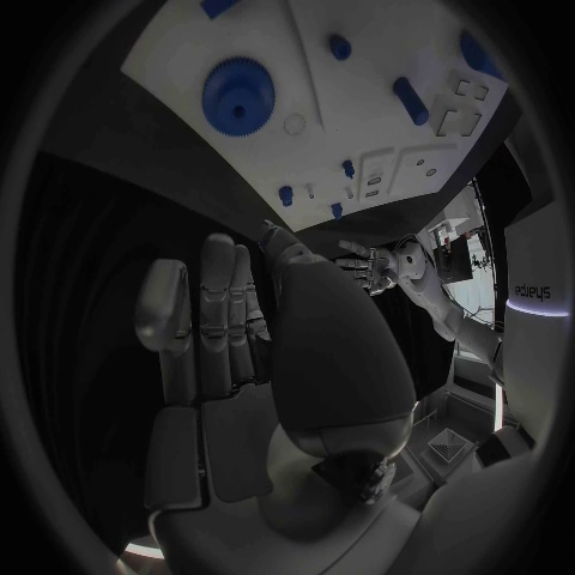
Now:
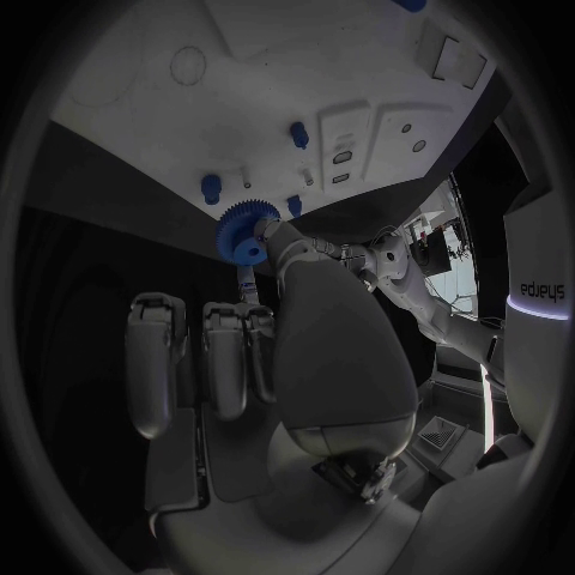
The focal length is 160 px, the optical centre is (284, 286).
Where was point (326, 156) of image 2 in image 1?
[363, 180]
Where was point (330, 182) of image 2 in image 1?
[363, 196]
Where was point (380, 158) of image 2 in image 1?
[401, 181]
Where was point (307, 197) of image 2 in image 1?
[346, 204]
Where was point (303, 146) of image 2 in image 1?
[350, 176]
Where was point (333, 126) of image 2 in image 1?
[370, 163]
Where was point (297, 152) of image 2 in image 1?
[346, 179]
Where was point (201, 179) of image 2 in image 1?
[280, 187]
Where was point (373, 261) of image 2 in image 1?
[395, 262]
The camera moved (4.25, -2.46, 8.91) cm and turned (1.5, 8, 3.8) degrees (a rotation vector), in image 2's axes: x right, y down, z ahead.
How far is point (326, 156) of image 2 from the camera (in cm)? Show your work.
Match in image 1: (363, 180)
Lens distortion: too large to triangulate
Depth ≈ 15.5 cm
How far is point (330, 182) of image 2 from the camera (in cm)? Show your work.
Match in image 1: (363, 196)
Lens distortion: too large to triangulate
Depth ≈ 20.3 cm
